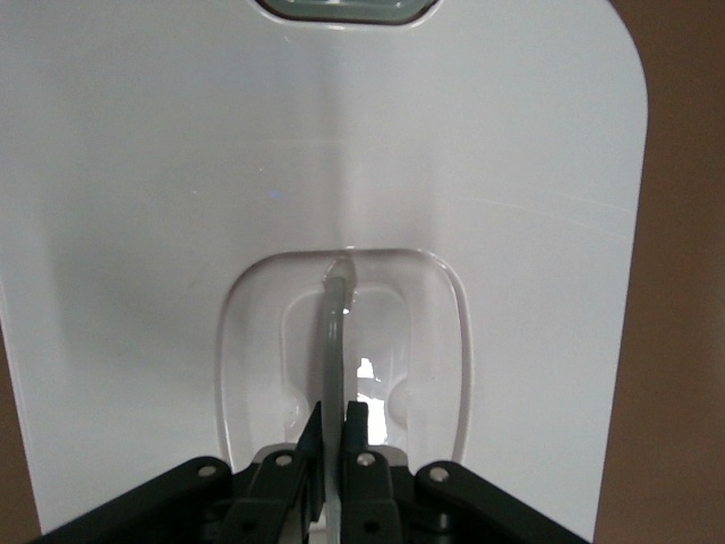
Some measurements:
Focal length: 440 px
Find which of the thin handle rib at (334, 328) and the spot at pixel (135, 468) lies farther from the camera.
A) the thin handle rib at (334, 328)
B) the spot at pixel (135, 468)
B) the spot at pixel (135, 468)
Find which of the spot at pixel (230, 462) and the spot at pixel (85, 173) lies farther from the camera.
A) the spot at pixel (230, 462)
B) the spot at pixel (85, 173)
A) the spot at pixel (230, 462)
Find which of the spot at pixel (688, 409) and the spot at pixel (596, 129) lies farther from the camera.
A) the spot at pixel (688, 409)
B) the spot at pixel (596, 129)
A) the spot at pixel (688, 409)
depth from camera for the spot at pixel (527, 396)
A) 0.238 m
B) 0.091 m
C) 0.147 m
D) 0.056 m
A) 0.238 m
More than 0.6 m between the camera and the spot at pixel (574, 383)?
A) No
B) Yes
A) No
Find the real distance, not the image one, between the spot at pixel (574, 383) and the thin handle rib at (334, 328).
A) 0.039 m
B) 0.149 m
C) 0.291 m
D) 0.076 m
B) 0.149 m
how far between the spot at pixel (596, 129) and the spot at pixel (230, 462)
A) 0.380 m
B) 0.964 m
C) 0.605 m
D) 0.238 m
D) 0.238 m
